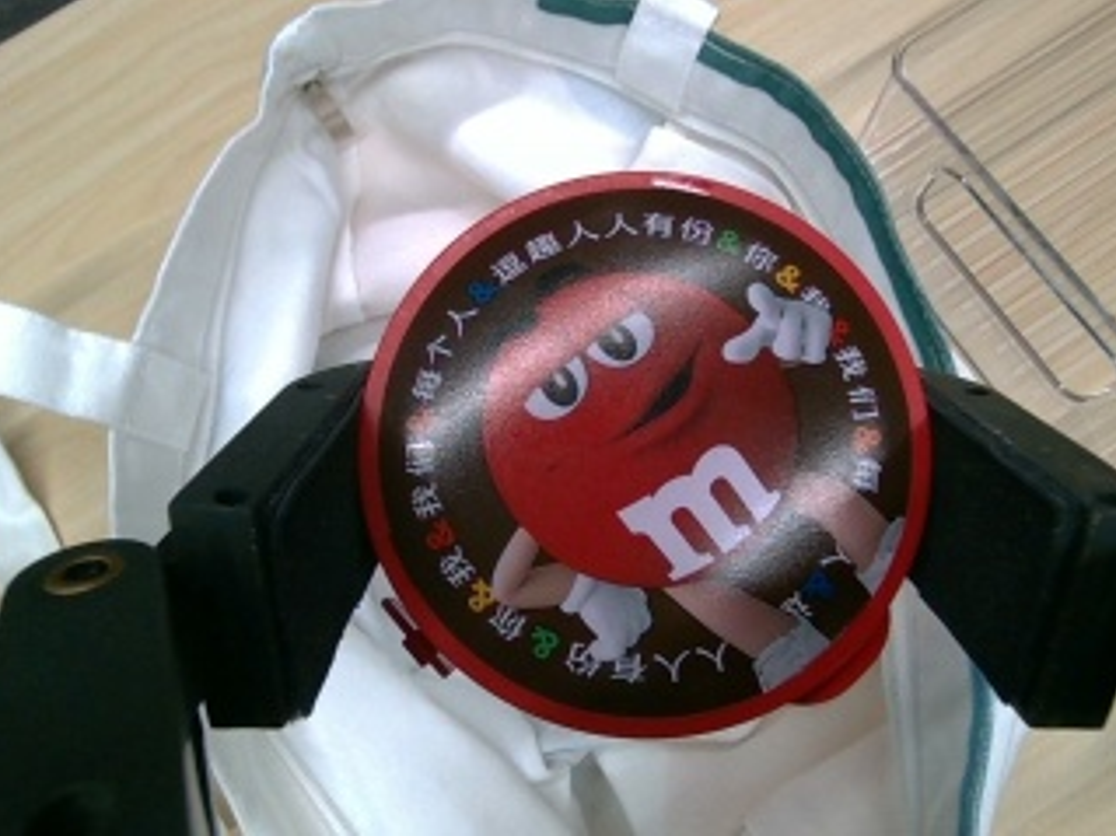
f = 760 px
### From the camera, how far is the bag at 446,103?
About 271 mm.

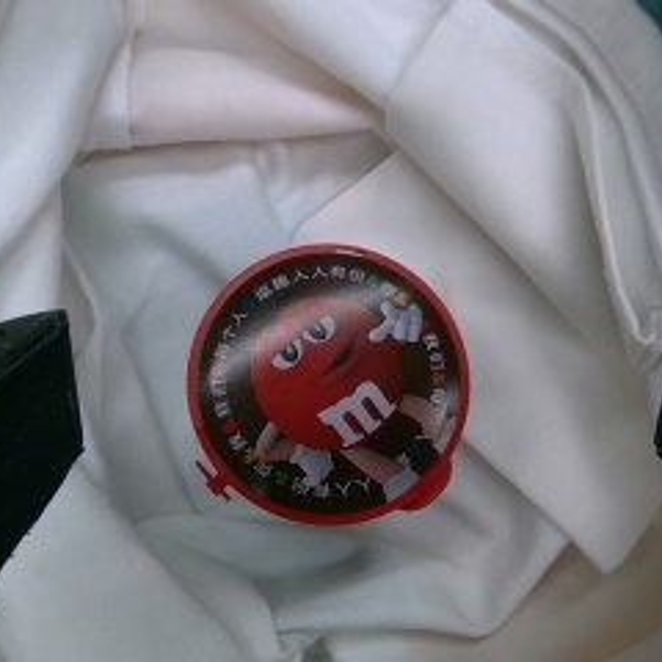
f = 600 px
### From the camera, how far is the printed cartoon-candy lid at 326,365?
About 134 mm.

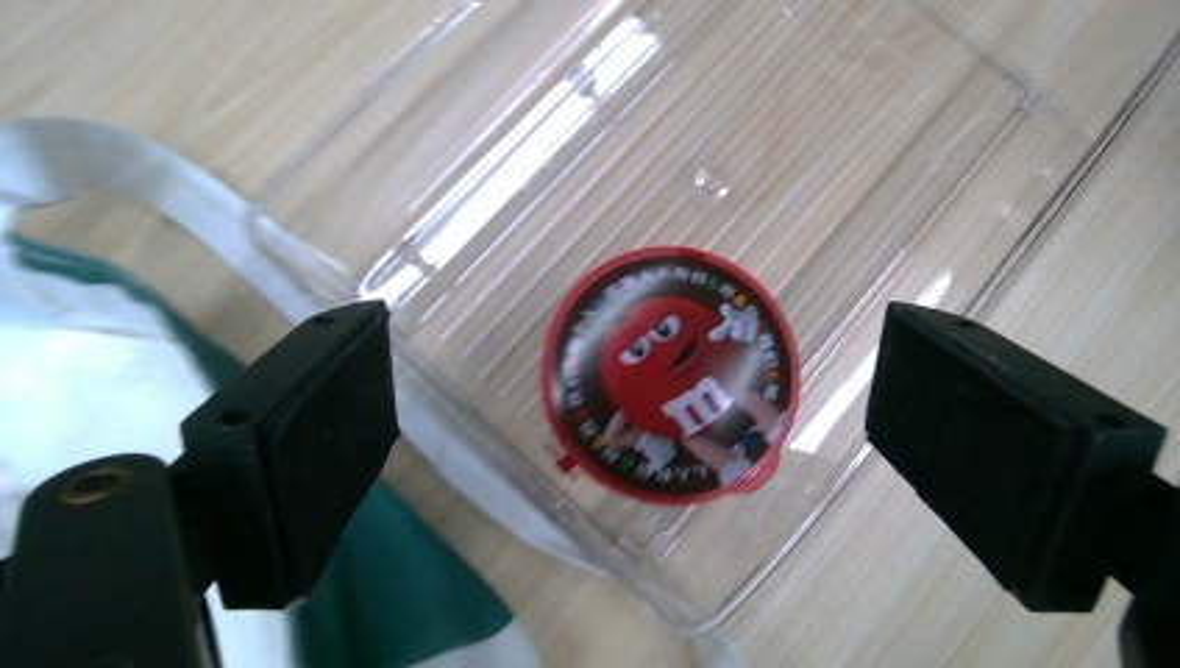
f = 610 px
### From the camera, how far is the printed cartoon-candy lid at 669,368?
About 148 mm.

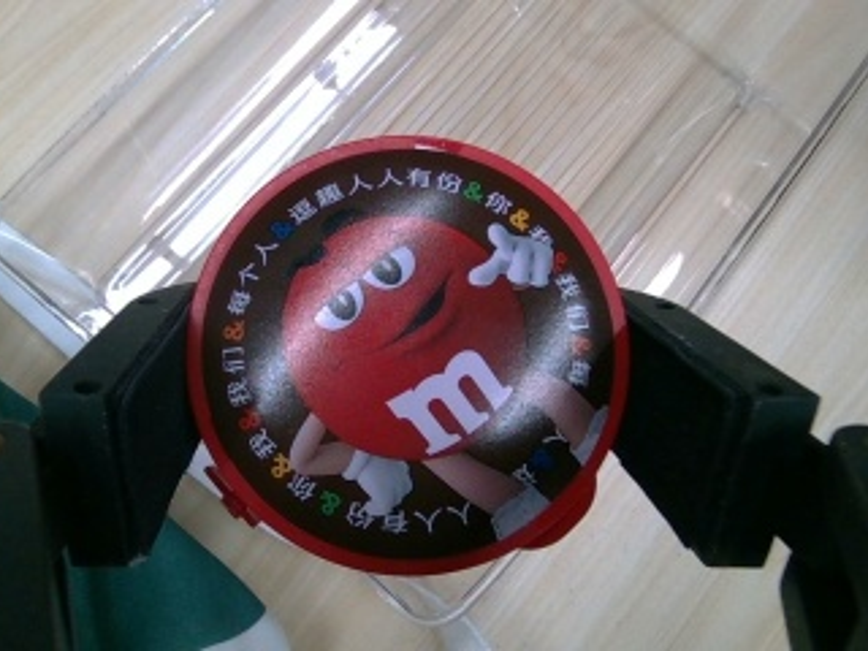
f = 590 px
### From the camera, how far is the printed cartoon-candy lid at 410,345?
About 74 mm.

